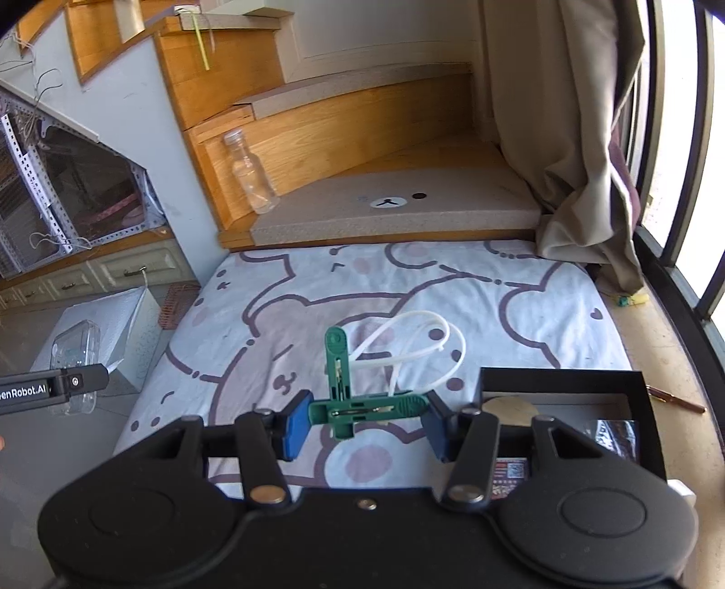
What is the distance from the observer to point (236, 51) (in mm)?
582

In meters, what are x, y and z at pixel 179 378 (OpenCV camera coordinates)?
(-0.291, 0.098, 0.452)

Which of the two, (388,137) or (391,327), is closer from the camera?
(391,327)

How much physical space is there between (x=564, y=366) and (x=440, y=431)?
355 millimetres

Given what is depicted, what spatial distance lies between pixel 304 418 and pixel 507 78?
745 mm

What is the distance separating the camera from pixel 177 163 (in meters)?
0.543

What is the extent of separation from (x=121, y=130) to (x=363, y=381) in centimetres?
69.4

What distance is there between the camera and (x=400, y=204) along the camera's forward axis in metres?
0.590

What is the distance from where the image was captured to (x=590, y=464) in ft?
0.186

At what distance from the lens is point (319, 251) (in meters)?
0.624

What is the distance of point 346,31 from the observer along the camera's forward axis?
0.752m

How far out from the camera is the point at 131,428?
15.52 inches

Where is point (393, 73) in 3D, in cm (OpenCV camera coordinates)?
(5.6, -58.4, 66.5)

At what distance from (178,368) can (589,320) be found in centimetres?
63.3

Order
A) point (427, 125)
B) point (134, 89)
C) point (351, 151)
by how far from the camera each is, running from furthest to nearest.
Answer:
1. point (427, 125)
2. point (351, 151)
3. point (134, 89)

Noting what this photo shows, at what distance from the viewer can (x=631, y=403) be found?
288mm

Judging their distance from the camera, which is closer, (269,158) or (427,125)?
(269,158)

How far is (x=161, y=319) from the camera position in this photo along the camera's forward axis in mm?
803

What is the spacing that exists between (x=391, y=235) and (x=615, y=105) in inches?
18.09

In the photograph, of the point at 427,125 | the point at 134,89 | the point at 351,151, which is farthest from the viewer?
the point at 427,125

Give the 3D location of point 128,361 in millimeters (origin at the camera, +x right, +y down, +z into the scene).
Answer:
(-562, 109, 637)

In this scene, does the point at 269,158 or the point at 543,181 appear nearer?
the point at 543,181

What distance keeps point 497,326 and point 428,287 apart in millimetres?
126
